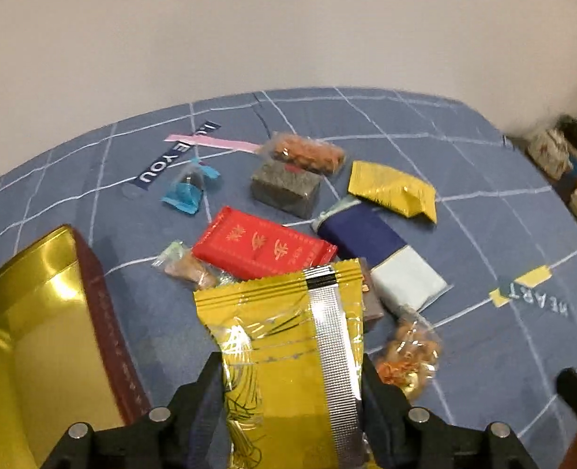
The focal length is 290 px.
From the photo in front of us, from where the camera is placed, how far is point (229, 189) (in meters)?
0.28

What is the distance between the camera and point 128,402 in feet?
0.40

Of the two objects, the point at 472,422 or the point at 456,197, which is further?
the point at 456,197

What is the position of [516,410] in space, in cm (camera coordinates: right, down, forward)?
(19.3, 13.5, 15.0)

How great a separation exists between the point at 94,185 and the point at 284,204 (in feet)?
0.77

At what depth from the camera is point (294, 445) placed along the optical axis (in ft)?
0.27

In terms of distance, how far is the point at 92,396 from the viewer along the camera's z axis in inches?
5.84

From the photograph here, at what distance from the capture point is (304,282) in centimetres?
11.4

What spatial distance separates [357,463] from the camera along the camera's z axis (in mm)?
77

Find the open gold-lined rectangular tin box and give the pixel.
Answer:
[26,360]

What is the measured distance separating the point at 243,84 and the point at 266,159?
0.660ft

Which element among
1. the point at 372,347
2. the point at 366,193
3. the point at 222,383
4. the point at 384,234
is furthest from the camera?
the point at 366,193

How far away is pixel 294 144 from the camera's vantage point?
310mm

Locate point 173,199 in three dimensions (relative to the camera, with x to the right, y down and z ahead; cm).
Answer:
(-11.2, -3.7, 26.6)

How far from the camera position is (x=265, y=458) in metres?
0.08

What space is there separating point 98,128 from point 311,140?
347 millimetres

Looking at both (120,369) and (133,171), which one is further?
(133,171)

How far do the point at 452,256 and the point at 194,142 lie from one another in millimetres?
316
